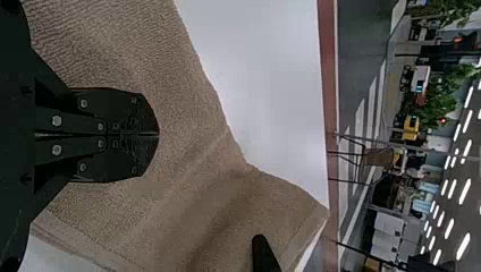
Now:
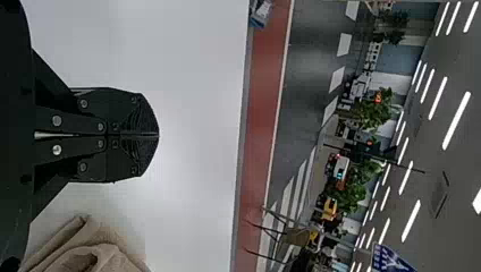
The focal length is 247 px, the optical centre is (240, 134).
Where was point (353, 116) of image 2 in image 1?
[431, 10]
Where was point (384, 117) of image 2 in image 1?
[476, 1]
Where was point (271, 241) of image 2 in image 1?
[350, 166]
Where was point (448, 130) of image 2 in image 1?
out of view
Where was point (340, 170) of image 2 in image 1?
[420, 82]
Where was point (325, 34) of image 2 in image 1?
out of view
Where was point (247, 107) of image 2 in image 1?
hidden
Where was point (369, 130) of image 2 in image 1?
[456, 23]
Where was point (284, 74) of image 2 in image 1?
out of view
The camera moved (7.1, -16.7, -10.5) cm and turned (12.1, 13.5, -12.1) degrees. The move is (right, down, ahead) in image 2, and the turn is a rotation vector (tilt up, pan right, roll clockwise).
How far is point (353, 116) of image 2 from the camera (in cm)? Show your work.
In image 1: (431, 10)
Lens distortion: small
Without the rotation = (431, 10) rotated by (-12.1, -13.5, 12.1) degrees = (356, 110)
Shift in y = 110 - 116 = -6 px, too small to triangulate
Depth by eye ~ 832.6 cm
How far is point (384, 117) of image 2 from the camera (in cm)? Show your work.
In image 1: (476, 1)
Lens distortion: small
Without the rotation = (476, 1) rotated by (-12.1, -13.5, 12.1) degrees = (386, 112)
Shift in y = 112 - 117 = -5 px, too small to triangulate
Depth by eye ~ 846.7 cm
